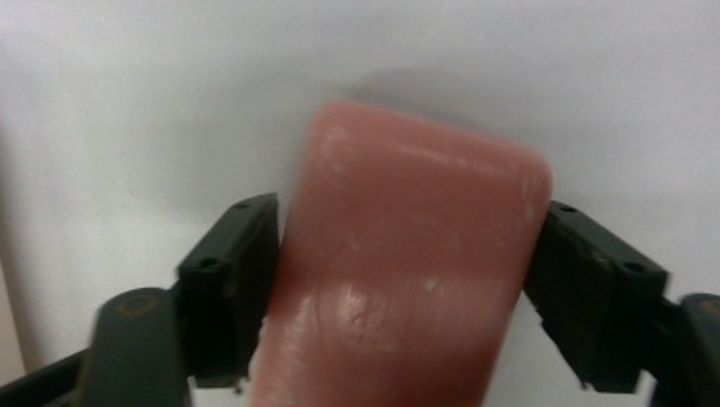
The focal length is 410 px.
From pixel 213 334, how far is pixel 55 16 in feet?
0.31

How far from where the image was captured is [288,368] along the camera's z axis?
0.08 metres

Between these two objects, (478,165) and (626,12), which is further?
(626,12)

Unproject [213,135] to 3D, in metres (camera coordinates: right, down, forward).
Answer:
(-0.039, -0.018, 0.109)

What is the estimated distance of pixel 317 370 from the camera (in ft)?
0.25

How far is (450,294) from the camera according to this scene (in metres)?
0.07

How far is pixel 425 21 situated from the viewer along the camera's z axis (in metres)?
0.10

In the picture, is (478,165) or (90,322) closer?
(478,165)

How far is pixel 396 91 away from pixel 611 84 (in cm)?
5.7

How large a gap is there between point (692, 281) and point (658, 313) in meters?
0.07

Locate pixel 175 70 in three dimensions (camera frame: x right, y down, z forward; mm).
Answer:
(-48, -34, 106)

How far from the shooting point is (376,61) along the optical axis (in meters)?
0.11

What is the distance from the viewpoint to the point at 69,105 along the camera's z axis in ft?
0.35

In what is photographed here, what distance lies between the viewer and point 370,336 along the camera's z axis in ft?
0.24

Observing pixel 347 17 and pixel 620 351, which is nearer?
pixel 620 351

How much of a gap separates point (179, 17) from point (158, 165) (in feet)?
0.13

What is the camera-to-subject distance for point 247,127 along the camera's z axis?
109 mm

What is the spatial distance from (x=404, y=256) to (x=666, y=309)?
0.136ft

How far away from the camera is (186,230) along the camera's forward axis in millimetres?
113

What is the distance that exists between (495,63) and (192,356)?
9.7 centimetres

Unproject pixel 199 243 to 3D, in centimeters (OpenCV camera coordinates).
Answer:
(-2.8, 0.7, 7.1)
